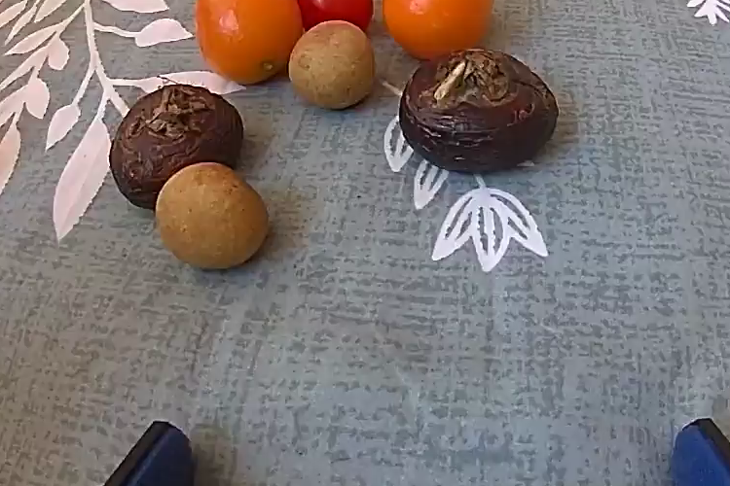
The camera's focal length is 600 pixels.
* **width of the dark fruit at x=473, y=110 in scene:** 40 millimeters.
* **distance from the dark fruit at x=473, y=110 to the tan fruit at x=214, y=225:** 68 millimeters.
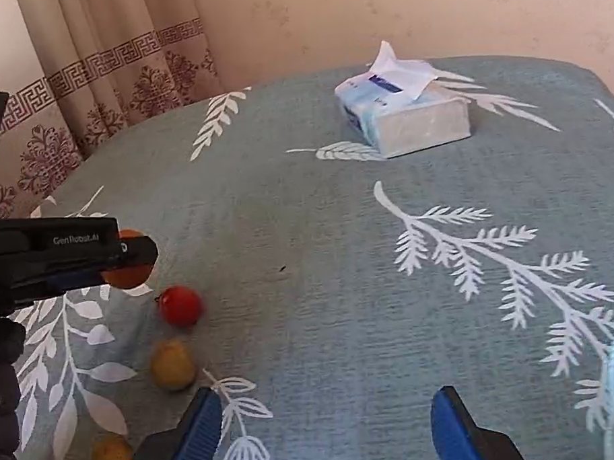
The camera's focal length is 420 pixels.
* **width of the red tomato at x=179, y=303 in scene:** 28 millimeters.
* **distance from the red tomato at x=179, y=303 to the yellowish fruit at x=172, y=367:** 52 millimeters.
